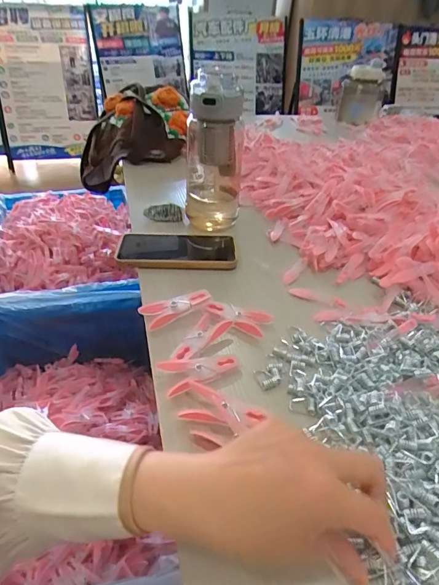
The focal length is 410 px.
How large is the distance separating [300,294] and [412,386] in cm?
17.0

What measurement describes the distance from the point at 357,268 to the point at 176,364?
0.945ft

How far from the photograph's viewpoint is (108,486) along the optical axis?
248 millimetres

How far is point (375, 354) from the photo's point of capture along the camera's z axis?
0.40 metres

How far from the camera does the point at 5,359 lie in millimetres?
1015

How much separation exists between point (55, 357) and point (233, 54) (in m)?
2.02

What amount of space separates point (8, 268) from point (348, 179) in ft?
3.00

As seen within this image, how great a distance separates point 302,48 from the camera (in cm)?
225.3

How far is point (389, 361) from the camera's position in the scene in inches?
15.37

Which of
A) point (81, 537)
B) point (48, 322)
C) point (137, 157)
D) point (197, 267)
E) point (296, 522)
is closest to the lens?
point (296, 522)

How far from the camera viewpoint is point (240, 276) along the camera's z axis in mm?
536

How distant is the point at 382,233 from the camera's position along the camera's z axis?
57.2cm

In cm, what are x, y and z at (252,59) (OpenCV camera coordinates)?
(18.9, -133.6, 237.1)

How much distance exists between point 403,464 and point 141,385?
0.81 m

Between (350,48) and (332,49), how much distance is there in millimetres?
97

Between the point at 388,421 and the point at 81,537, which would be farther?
the point at 388,421

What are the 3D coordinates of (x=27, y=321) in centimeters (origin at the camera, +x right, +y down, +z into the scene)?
(-45.4, 6.8, 97.9)

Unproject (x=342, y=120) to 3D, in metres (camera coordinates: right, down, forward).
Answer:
(0.351, -0.490, 1.178)

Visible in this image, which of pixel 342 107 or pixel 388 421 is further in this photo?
pixel 342 107

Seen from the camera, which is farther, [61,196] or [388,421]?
[61,196]

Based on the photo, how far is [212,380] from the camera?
0.38m

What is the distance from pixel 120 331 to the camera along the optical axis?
1032 millimetres

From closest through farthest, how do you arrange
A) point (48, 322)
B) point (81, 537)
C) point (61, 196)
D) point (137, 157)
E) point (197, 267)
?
point (81, 537) → point (197, 267) → point (137, 157) → point (48, 322) → point (61, 196)
